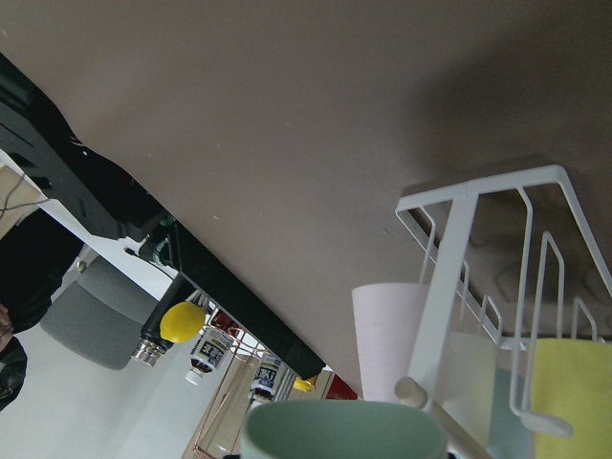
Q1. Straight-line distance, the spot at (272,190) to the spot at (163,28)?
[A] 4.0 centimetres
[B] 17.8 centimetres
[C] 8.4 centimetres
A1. B

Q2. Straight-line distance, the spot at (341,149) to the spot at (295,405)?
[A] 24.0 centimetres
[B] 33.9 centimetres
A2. A

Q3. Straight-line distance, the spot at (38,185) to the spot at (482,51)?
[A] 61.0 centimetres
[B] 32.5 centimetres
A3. A

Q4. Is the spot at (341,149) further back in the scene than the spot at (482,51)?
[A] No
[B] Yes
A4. B

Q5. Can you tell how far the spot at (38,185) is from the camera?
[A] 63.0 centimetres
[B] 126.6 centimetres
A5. A

